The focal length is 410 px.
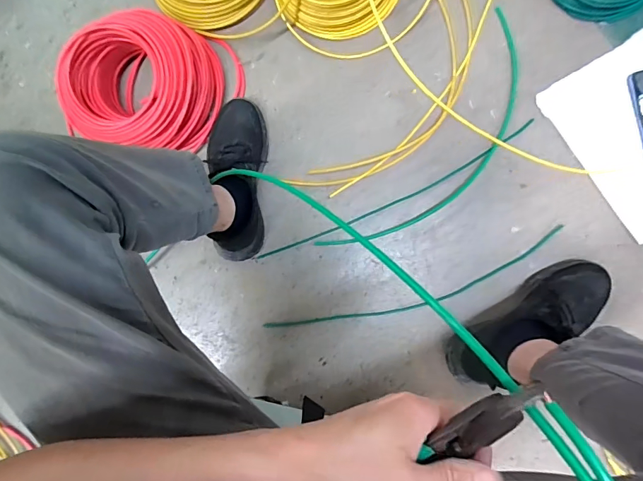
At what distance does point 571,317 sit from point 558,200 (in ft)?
0.650

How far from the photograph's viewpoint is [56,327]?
0.263 metres

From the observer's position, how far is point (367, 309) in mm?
740

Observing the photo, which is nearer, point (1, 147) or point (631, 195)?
point (1, 147)

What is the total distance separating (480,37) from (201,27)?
0.495m

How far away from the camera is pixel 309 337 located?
28.80 inches

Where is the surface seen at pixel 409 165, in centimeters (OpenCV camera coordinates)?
(15.0, -13.4, 74.8)

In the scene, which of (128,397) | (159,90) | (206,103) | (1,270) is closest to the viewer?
(1,270)

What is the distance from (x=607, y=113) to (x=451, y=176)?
279mm

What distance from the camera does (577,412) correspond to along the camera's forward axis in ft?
1.592

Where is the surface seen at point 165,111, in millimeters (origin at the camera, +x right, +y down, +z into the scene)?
(-262, -216, 647)

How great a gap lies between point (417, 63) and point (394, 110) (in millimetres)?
91

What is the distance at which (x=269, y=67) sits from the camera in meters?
0.744

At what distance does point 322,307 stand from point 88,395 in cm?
48.4

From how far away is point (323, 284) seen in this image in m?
0.740

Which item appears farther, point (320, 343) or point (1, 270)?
point (320, 343)

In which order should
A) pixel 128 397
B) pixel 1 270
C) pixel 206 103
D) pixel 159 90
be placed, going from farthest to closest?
pixel 206 103, pixel 159 90, pixel 128 397, pixel 1 270

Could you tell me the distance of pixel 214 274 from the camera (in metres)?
0.732

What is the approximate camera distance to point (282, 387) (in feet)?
2.358

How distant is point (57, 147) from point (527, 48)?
30.12 inches

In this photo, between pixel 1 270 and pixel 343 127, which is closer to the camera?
pixel 1 270

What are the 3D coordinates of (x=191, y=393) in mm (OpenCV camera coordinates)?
(-116, 133, 349)

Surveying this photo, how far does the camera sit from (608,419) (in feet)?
1.492
